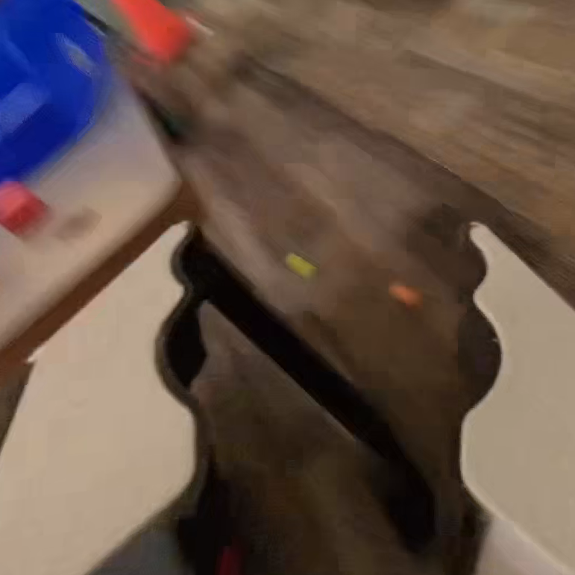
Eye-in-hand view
> How much distance separates the camera from the surface at column 512, row 155?
A. 1.22 m
B. 0.13 m
C. 0.27 m
D. 0.58 m
A. 1.22 m
> Need to know the nearer one: the surface at column 1, row 467 or the surface at column 273, row 149.
A. the surface at column 1, row 467
B. the surface at column 273, row 149
A. the surface at column 1, row 467
> Which object has the greater depth, the surface at column 343, row 206 or the surface at column 323, row 86?
A. the surface at column 343, row 206
B. the surface at column 323, row 86
B. the surface at column 323, row 86
